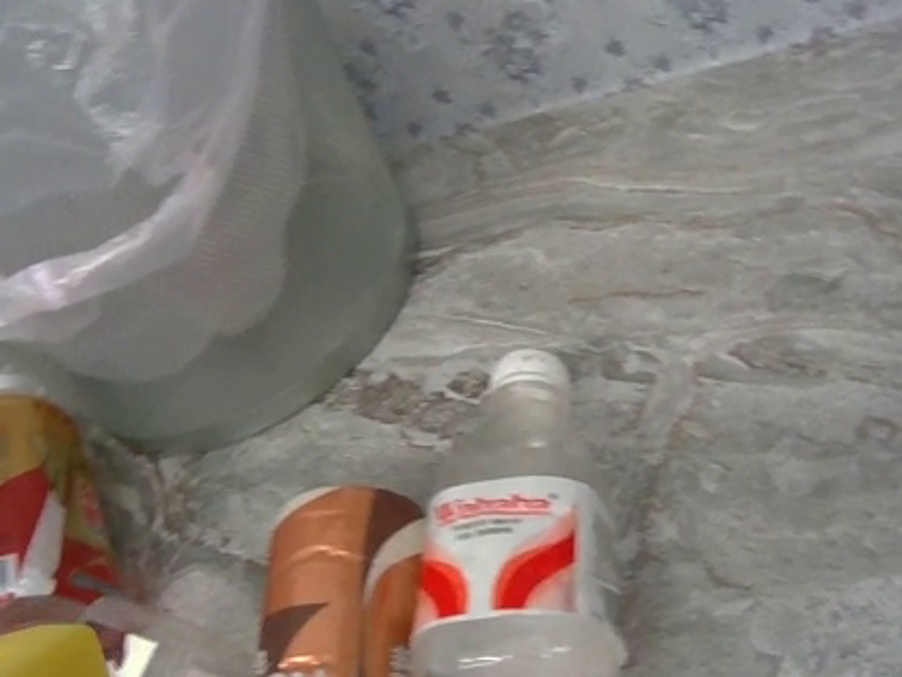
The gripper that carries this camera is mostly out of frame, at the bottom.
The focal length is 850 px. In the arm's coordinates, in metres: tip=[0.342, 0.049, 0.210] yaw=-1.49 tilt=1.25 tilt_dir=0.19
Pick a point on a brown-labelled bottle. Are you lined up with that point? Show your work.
Brown-labelled bottle: at (327, 662)
Where the gripper would land if lowered vertically: below the picture
Error right in the picture ≈ -0.108 m
Error up in the picture ≈ 0.073 m
Picture right, in the arm's axes = (cos(yaw), sin(yaw)) = (cos(-1.49), sin(-1.49)) = (0.081, -0.997)
Picture up, in the arm's axes = (-sin(yaw), cos(yaw)) = (0.997, 0.081)
Move = error right * picture right + error up * picture up = -0.108 * (0.081, -0.997) + 0.073 * (0.997, 0.081) = (0.064, 0.114) m
Goal = tip + move = (0.342, 0.049) + (0.064, 0.114) = (0.406, 0.163) m
Distance to move = sqrt(0.064^2 + 0.114^2) = 0.131 m
Lined up (within 0.02 m)? 0.131 >= 0.02, so no
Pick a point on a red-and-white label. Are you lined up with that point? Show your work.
Red-and-white label: at (507, 565)
Where the gripper would land if lowered vertically: below the picture
Error right in the picture ≈ -0.049 m
Error up in the picture ≈ 0.091 m
Picture right, in the arm's axes = (cos(yaw), sin(yaw)) = (cos(-1.49), sin(-1.49)) = (0.081, -0.997)
Picture up, in the arm's axes = (-sin(yaw), cos(yaw)) = (0.997, 0.081)
Move = error right * picture right + error up * picture up = -0.049 * (0.081, -0.997) + 0.091 * (0.997, 0.081) = (0.087, 0.056) m
Goal = tip + move = (0.342, 0.049) + (0.087, 0.056) = (0.429, 0.105) m
Distance to move = sqrt(0.087^2 + 0.056^2) = 0.103 m
Lined up (within 0.02 m)? 0.103 >= 0.02, so no
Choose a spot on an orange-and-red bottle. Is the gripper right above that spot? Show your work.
Orange-and-red bottle: at (3, 522)
Where the gripper would land if lowered vertically: below the picture
Error right in the picture ≈ -0.265 m
Error up in the picture ≈ 0.151 m
Picture right, in the arm's axes = (cos(yaw), sin(yaw)) = (cos(-1.49), sin(-1.49)) = (0.081, -0.997)
Picture up, in the arm's axes = (-sin(yaw), cos(yaw)) = (0.997, 0.081)
Move = error right * picture right + error up * picture up = -0.265 * (0.081, -0.997) + 0.151 * (0.997, 0.081) = (0.129, 0.276) m
Goal = tip + move = (0.342, 0.049) + (0.129, 0.276) = (0.471, 0.325) m
Distance to move = sqrt(0.129^2 + 0.276^2) = 0.305 m
Lined up (within 0.02 m)? 0.305 >= 0.02, so no
